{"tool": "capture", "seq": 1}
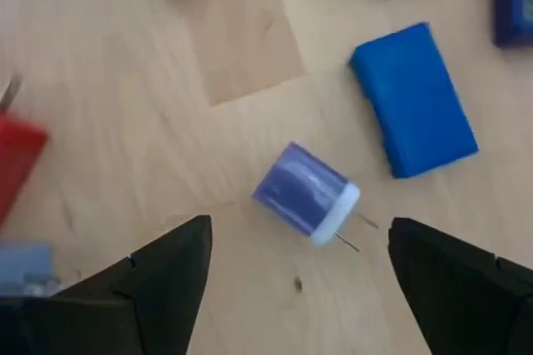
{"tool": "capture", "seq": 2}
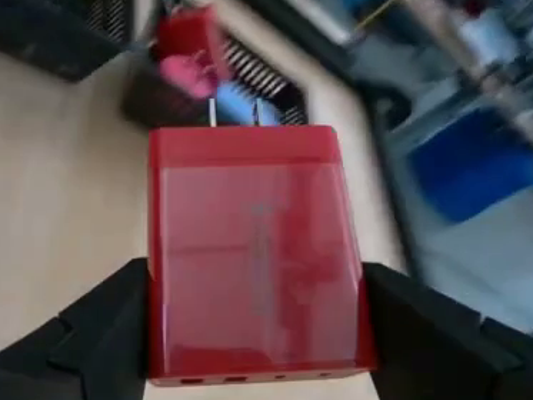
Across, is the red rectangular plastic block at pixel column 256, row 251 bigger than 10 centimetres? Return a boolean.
False
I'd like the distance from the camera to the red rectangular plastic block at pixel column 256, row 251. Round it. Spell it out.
Nine centimetres
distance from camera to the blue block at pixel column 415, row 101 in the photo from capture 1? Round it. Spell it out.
Fourteen centimetres
